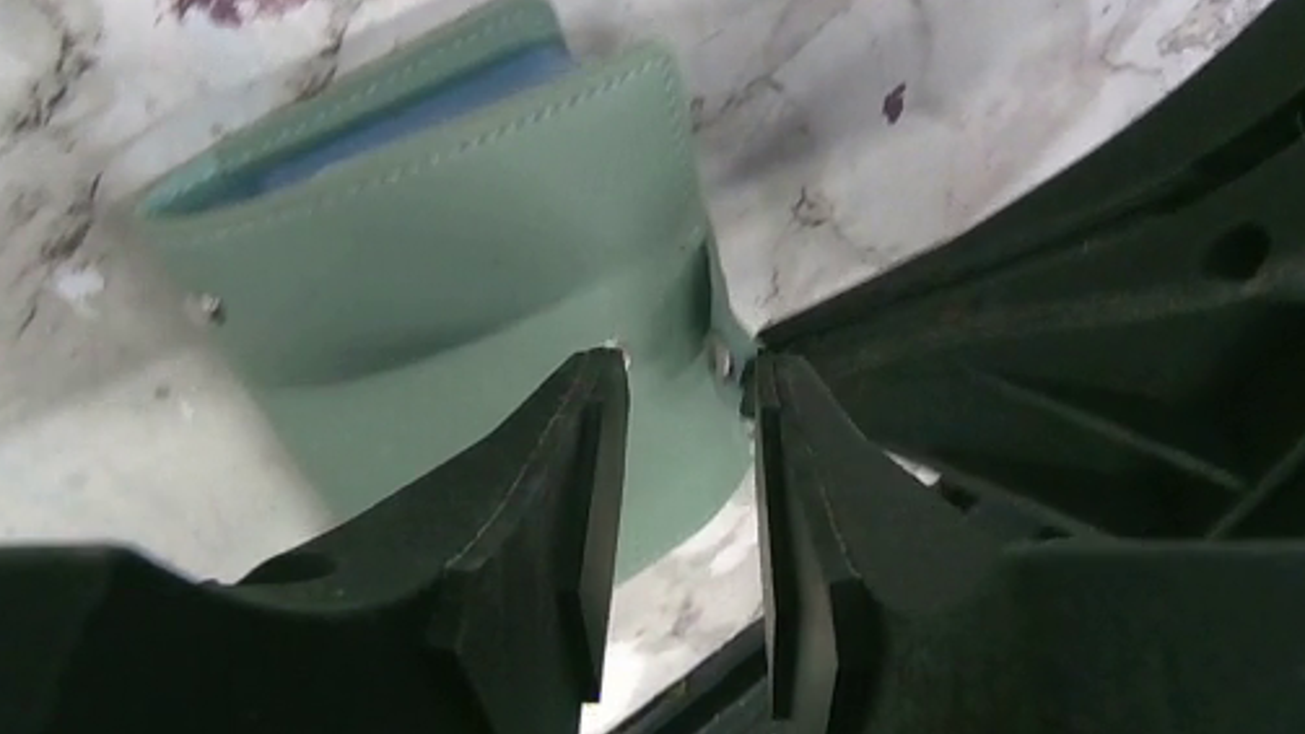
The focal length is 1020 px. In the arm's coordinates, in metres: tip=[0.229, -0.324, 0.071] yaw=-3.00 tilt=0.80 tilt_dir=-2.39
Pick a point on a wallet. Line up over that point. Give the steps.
Wallet: at (476, 211)
Where the gripper would land: (578, 301)
Gap right in the picture ≈ -0.016 m
Gap up in the picture ≈ 0.021 m
Picture right, in the arm's axes = (cos(yaw), sin(yaw)) = (cos(-3.00), sin(-3.00)) = (-0.990, -0.141)
Picture up, in the arm's axes = (-sin(yaw), cos(yaw)) = (0.141, -0.990)
Move = gap right × picture right + gap up × picture up = -0.016 × (-0.990, -0.141) + 0.021 × (0.141, -0.990) = (0.019, -0.019) m
Target = tip + move = (0.229, -0.324) + (0.019, -0.019) = (0.248, -0.343) m
Distance to move = √(0.019² + (-0.019)²) = 0.027 m
Lined up before the move (within 0.02 m)? 0.027 ≥ 0.02, so no
